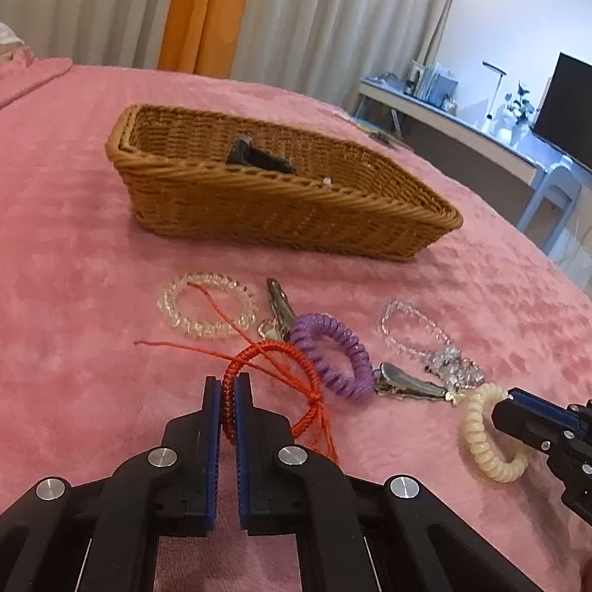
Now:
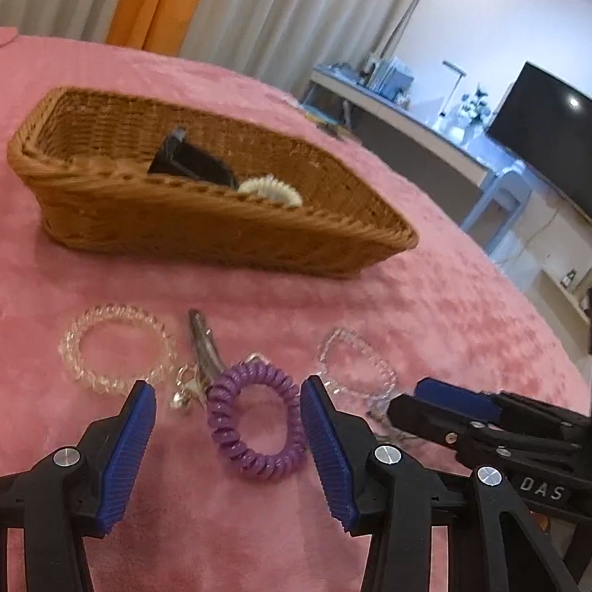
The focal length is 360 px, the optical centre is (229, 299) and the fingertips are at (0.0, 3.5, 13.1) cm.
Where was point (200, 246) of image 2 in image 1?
[272, 232]
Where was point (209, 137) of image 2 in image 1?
[271, 145]
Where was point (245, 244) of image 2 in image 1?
[311, 228]
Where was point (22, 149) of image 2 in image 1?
[119, 147]
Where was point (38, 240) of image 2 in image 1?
[131, 228]
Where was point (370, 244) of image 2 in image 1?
[419, 224]
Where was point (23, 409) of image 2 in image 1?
[125, 348]
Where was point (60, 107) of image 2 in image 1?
[138, 122]
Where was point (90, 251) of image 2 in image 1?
[178, 237]
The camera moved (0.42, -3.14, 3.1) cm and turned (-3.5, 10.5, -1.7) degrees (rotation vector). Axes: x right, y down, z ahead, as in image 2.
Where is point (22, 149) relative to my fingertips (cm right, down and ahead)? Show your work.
In image 1: (119, 147)
Lens distortion: too large to triangulate
Estimated depth: about 14.2 cm
Right of the camera: about -10.0 cm
Down from the camera: about -7.2 cm
From the fingertips = (right, down, depth) - fingertips = (-10.0, -7.2, 14.2) - (0.0, 3.5, 13.1) = (-10.0, -10.7, 1.1) cm
If I closed now, would that point be between the fingertips? no
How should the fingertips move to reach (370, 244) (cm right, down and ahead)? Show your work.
In image 1: (419, 224)
Lens distortion: too large to triangulate
Estimated depth: about 23.2 cm
Right of the camera: about 9.7 cm
Down from the camera: about -3.8 cm
From the fingertips = (right, down, depth) - fingertips = (9.7, -3.8, 23.2) - (0.0, 3.5, 13.1) = (9.7, -7.3, 10.1) cm
If I closed now, would that point be between the fingertips? no
